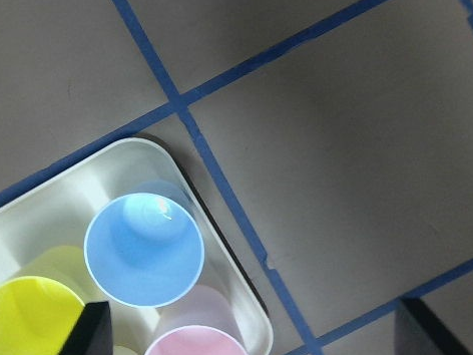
Question: quick one: in the image, would the IKEA cup at (143, 241) go down or up to get to the pink cup at (192, 352)?
Answer: Down.

Question: Does the IKEA cup at (143, 241) stay within the width that fits between gripper fingers opened to 2 in? Write 1 for yes and 0 for no.
Answer: 0

Question: Would moving the IKEA cup at (143, 241) left or right bring it to the horizontal centre of the image?
Answer: Right.

